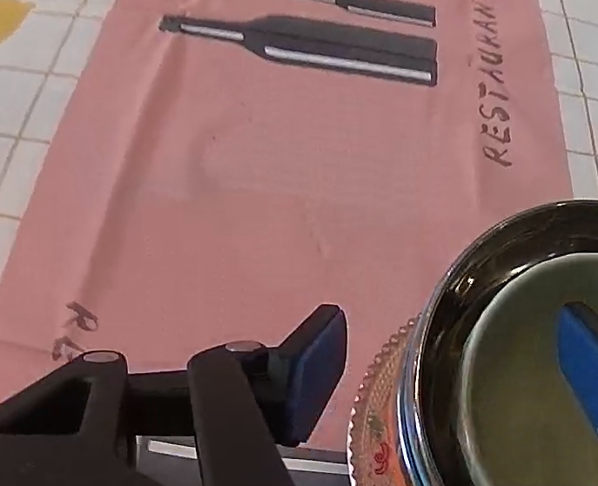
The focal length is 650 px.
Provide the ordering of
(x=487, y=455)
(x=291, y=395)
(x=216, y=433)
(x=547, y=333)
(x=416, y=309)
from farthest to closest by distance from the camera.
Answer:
(x=416, y=309) > (x=547, y=333) > (x=487, y=455) > (x=291, y=395) > (x=216, y=433)

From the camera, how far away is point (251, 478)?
72 millimetres

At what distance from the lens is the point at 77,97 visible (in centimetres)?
35.5

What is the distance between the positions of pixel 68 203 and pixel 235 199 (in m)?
0.088

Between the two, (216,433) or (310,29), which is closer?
(216,433)

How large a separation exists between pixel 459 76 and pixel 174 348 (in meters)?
0.240

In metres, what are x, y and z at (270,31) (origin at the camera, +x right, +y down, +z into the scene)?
(-0.021, -0.130, 0.394)

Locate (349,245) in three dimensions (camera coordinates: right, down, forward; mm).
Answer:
(25, 1, 323)

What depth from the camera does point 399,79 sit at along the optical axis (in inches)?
15.08

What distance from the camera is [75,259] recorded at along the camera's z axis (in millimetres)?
305

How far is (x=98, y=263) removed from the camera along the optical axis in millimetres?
306

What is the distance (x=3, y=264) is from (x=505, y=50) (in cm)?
33.5

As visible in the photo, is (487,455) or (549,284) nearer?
(487,455)

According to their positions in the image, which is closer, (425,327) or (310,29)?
(425,327)

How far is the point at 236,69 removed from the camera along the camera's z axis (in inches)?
14.77

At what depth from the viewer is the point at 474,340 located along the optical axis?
6.75 inches

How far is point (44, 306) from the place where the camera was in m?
0.292

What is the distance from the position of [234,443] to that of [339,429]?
0.205 meters

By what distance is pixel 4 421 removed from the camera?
83 mm

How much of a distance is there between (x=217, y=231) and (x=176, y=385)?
220 millimetres

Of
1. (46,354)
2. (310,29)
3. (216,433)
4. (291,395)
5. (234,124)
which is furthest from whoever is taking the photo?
(310,29)

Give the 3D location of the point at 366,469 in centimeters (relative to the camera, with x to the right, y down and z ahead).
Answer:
(2.3, 9.0, 24.7)

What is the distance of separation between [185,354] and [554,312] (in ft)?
0.546
